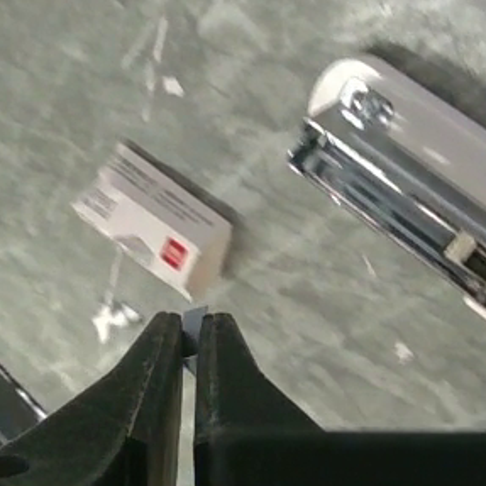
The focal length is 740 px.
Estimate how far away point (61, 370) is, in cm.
39.2
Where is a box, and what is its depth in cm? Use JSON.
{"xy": [143, 210], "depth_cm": 25.2}
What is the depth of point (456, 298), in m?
0.20
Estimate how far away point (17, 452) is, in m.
0.07
